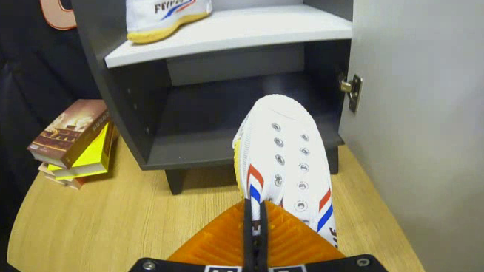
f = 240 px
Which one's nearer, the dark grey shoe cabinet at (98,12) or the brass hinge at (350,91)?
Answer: the dark grey shoe cabinet
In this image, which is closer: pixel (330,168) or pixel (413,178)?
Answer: pixel (413,178)
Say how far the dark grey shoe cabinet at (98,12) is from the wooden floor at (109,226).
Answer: approximately 410 millimetres
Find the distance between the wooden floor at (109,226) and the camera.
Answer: approximately 383 millimetres
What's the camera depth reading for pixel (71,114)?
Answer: approximately 505 millimetres
